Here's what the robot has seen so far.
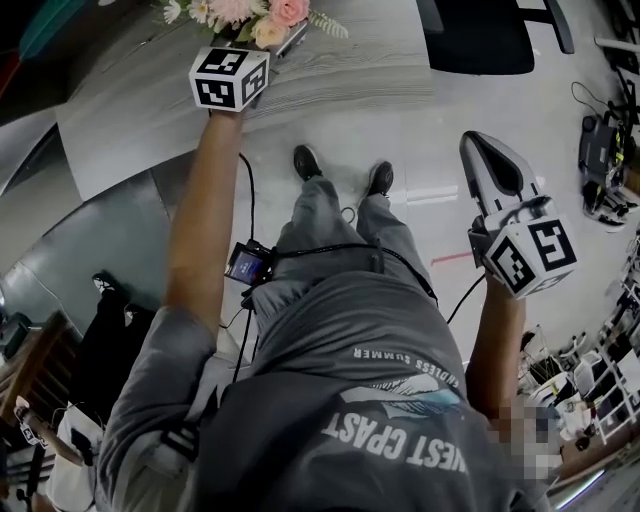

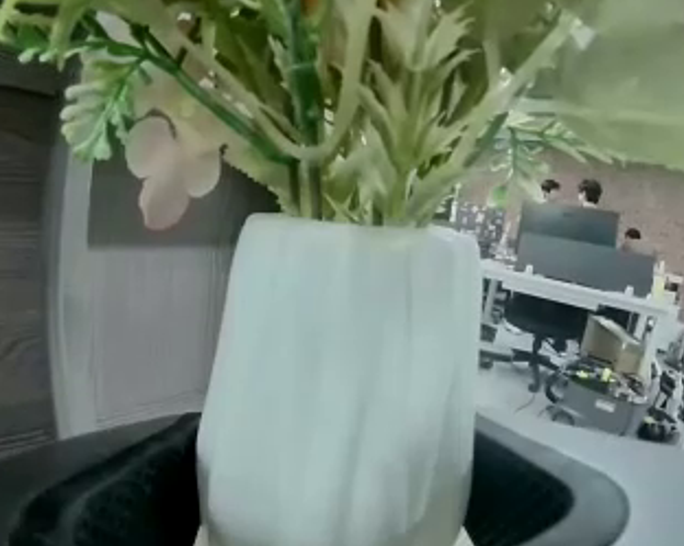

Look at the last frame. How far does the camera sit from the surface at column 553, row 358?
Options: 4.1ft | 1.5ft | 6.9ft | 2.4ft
6.9ft
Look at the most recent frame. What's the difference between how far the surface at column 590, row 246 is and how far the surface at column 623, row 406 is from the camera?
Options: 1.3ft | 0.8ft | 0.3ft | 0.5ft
1.3ft
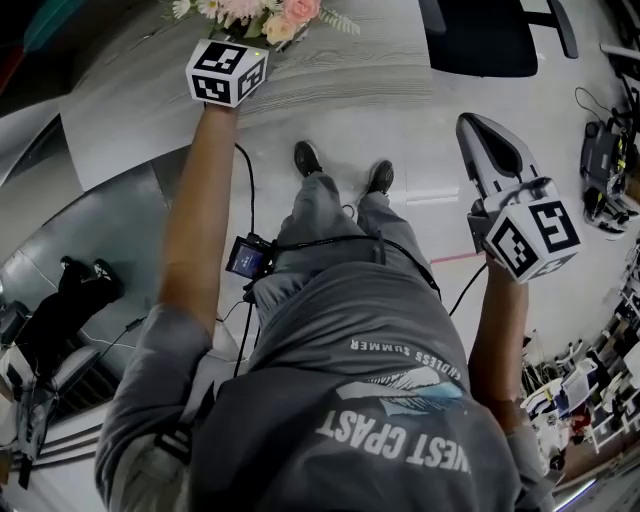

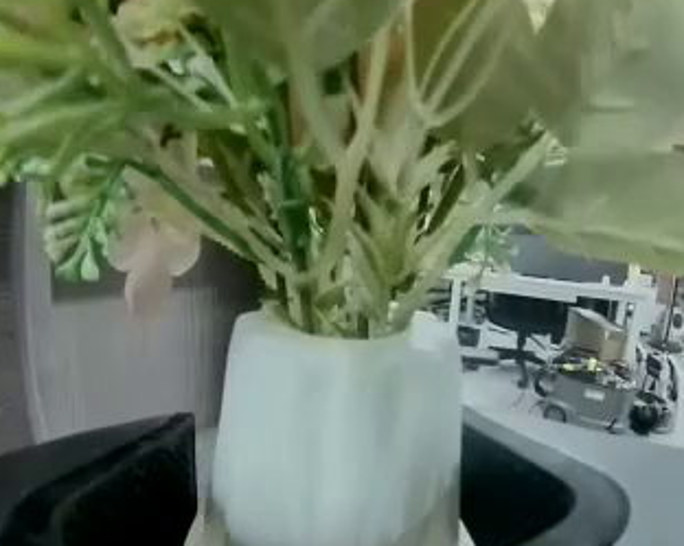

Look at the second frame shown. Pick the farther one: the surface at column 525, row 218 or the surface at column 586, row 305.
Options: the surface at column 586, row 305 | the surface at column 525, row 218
the surface at column 525, row 218
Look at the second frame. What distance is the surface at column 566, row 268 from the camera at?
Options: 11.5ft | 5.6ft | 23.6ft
5.6ft
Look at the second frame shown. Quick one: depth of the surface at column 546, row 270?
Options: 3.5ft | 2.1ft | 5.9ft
5.9ft
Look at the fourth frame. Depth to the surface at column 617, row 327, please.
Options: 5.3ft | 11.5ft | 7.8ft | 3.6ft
5.3ft
